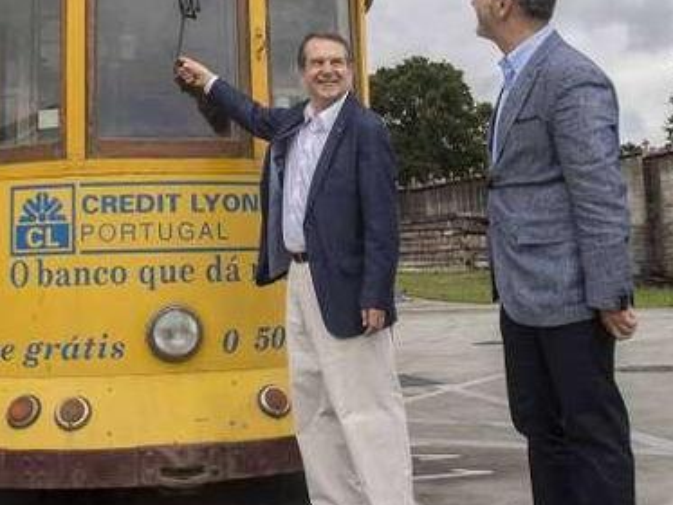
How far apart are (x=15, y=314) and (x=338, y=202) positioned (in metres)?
1.43

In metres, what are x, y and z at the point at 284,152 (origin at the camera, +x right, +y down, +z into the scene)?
(-0.22, -0.41, 4.48)

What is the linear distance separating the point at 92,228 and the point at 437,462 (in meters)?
2.81

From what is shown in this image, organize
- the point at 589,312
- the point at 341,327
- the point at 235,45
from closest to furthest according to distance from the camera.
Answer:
the point at 589,312
the point at 341,327
the point at 235,45

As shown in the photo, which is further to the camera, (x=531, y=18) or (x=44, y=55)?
(x=44, y=55)

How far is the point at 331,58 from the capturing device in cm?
434

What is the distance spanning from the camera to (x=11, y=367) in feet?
14.7

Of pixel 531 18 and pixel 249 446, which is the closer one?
pixel 531 18

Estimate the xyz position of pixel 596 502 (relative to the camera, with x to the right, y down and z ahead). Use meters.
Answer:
(0.77, 0.74, 3.31)

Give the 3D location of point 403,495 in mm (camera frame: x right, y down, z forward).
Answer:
(254, 927, 4238)

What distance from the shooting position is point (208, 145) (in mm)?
4722

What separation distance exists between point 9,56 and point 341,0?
1.61 m

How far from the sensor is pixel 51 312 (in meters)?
4.47

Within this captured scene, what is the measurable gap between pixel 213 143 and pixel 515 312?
177 centimetres

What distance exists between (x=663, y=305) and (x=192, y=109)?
17122 mm

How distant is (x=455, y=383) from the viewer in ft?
35.0

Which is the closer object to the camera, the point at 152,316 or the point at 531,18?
the point at 531,18

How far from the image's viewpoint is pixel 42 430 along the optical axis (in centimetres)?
437

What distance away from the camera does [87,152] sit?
4.60 metres

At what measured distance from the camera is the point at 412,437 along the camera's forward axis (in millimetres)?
7430

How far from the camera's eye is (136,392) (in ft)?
14.6

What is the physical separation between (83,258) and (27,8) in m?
1.21

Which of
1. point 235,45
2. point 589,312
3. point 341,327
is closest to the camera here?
point 589,312
